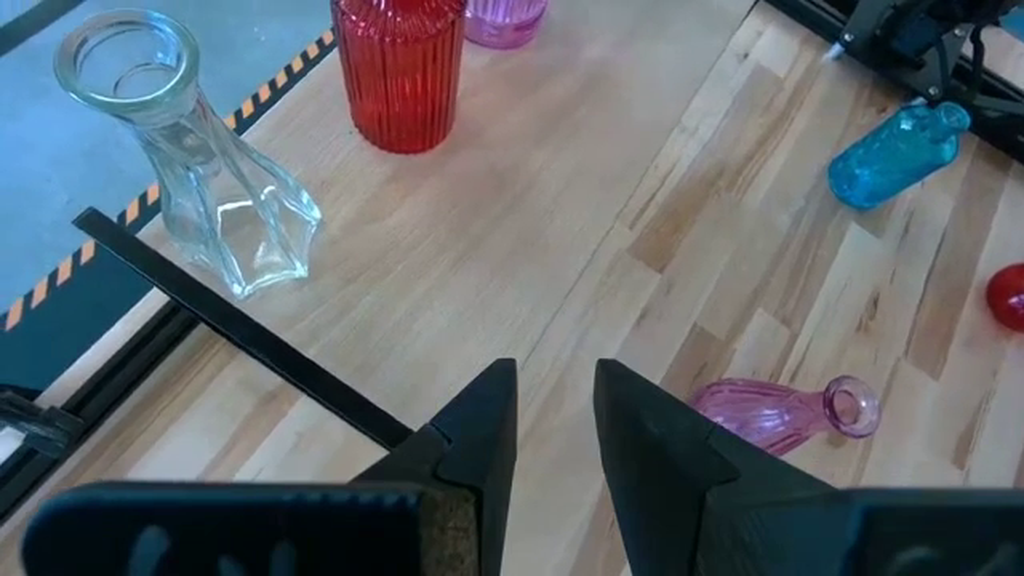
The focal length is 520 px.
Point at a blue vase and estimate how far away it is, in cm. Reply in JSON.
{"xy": [912, 144], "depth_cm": 44.5}
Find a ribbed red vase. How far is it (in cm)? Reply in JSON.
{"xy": [400, 34], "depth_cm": 22.5}
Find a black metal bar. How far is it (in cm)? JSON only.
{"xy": [221, 317], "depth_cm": 22.1}
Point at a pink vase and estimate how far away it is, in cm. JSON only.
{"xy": [773, 415], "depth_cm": 34.0}
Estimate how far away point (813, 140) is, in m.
0.54
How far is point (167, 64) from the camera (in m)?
0.15
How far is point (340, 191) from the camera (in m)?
0.28
